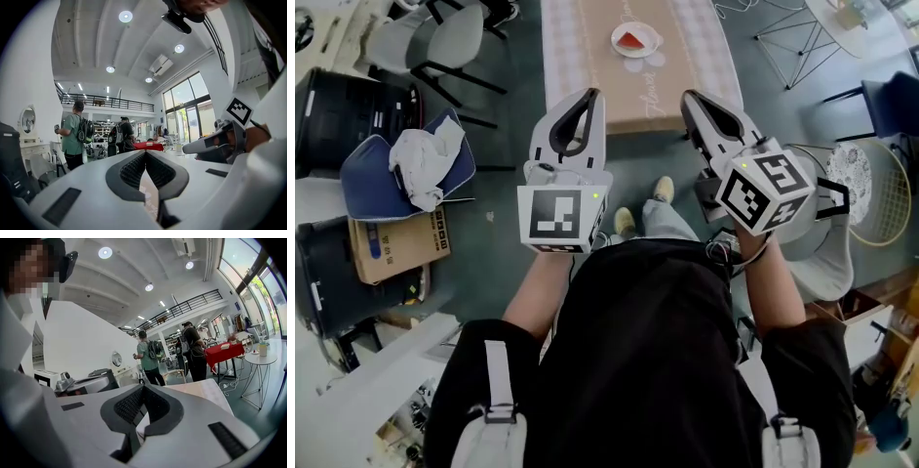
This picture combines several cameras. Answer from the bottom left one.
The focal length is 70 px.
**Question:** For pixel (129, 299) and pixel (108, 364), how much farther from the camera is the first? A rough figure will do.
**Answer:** about 2.9 m

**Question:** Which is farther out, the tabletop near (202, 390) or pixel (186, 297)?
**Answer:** pixel (186, 297)

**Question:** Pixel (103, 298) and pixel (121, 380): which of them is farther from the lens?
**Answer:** pixel (103, 298)

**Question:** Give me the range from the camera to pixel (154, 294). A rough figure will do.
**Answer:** about 4.7 m

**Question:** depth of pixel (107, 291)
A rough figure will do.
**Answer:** about 3.8 m

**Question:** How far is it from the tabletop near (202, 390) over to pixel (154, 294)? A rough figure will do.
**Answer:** about 6.7 m

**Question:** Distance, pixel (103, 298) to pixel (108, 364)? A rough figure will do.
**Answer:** about 5.3 m

